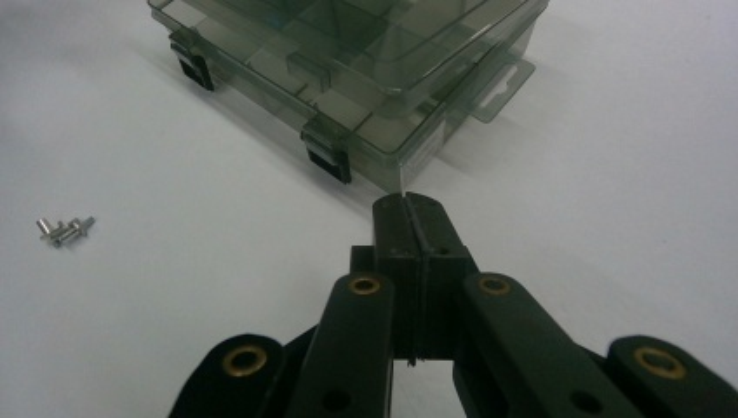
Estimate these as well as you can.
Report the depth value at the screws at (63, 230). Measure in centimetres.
20.7 cm

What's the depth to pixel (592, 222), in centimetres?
17.9 cm

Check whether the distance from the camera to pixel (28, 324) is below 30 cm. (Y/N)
Y

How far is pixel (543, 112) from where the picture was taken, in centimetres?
20.9 cm

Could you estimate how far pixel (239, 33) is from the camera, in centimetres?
22.3 cm

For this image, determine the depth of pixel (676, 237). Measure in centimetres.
17.1 cm

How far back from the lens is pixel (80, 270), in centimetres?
19.9 cm

